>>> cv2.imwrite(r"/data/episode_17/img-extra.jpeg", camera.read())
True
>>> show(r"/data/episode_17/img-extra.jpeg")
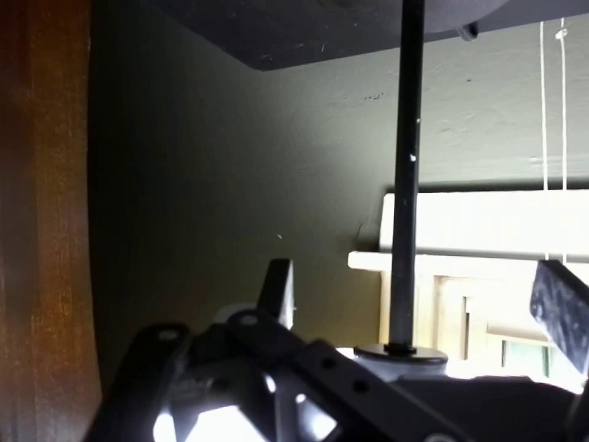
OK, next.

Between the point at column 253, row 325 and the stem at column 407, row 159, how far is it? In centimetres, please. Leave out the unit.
12.9
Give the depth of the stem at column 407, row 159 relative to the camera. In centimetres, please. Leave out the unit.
21.0
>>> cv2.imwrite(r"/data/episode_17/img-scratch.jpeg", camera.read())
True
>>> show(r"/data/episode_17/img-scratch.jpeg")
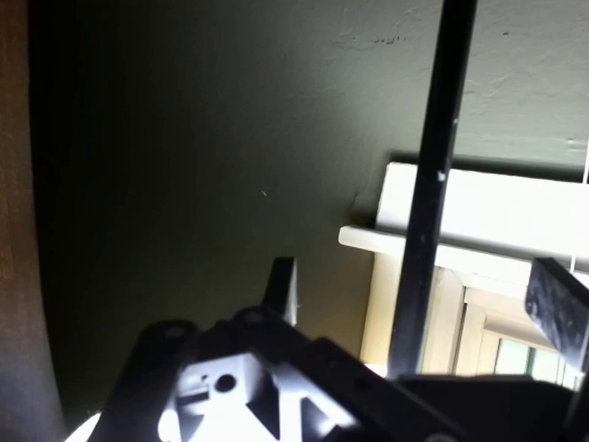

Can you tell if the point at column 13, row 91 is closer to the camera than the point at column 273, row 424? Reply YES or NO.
NO.
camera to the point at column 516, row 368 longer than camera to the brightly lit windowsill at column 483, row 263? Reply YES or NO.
YES.
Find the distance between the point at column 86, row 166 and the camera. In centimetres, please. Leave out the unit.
69.9
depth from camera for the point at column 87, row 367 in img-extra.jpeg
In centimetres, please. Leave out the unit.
44.3
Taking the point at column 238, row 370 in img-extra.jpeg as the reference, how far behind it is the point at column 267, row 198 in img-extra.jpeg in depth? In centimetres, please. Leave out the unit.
47.1
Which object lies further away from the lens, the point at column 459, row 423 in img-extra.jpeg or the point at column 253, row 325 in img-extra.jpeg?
point at column 253, row 325 in img-extra.jpeg
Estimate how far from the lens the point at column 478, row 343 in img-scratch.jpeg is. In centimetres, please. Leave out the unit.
41.4
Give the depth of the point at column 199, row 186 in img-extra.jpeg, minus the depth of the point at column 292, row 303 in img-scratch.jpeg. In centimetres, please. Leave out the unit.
50.9
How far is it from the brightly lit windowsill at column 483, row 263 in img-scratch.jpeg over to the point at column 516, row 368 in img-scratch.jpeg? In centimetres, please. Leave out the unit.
13.2
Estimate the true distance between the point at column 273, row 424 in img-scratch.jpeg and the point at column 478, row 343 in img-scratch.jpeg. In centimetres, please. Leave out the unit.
36.5
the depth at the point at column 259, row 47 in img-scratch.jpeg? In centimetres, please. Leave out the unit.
48.7
